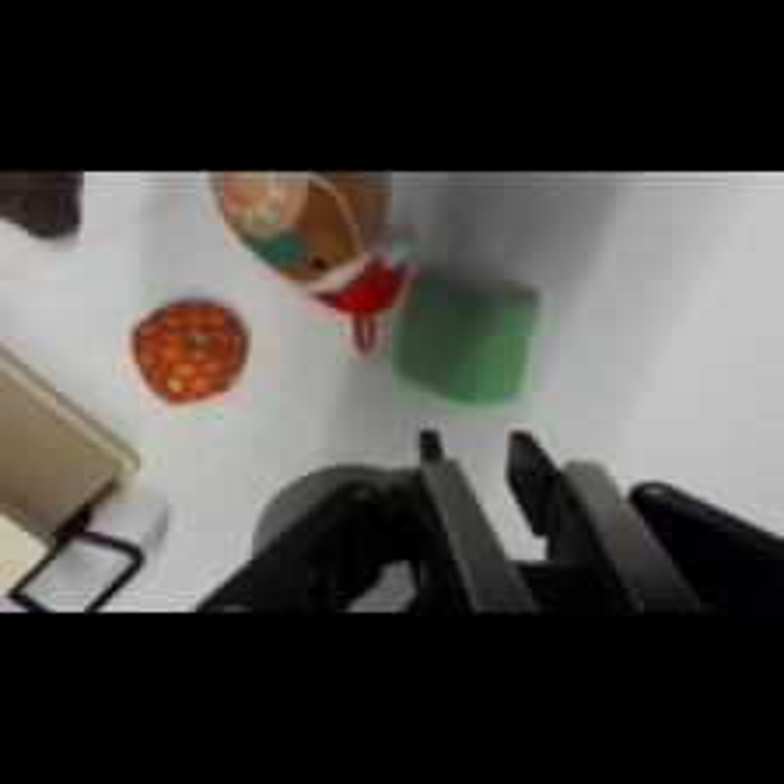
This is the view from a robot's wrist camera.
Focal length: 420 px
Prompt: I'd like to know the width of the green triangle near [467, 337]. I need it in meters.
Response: ~0.091 meters

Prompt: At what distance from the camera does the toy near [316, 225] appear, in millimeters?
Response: ~226 millimeters

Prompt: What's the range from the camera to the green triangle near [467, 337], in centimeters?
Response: ~28.3 centimeters

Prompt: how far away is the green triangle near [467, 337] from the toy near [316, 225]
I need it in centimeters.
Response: ~11.9 centimeters

